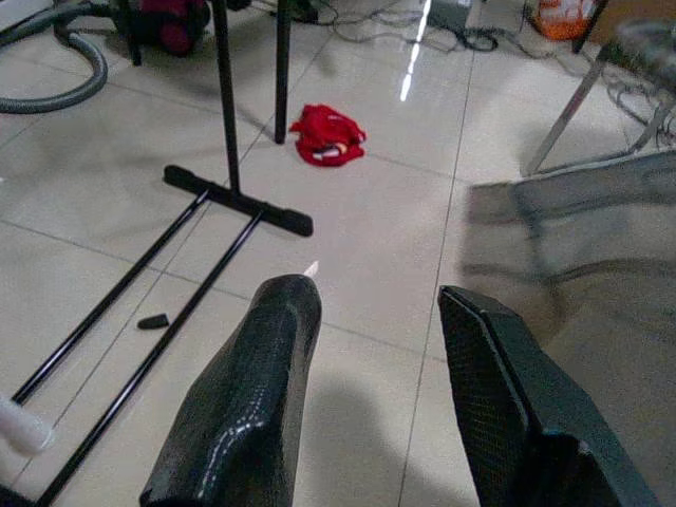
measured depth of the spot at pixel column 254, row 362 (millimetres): 64
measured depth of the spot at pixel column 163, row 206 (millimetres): 1016
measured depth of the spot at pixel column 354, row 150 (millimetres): 1194
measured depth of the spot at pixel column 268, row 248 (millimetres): 971
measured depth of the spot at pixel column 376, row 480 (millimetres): 717
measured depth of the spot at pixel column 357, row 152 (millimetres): 1195
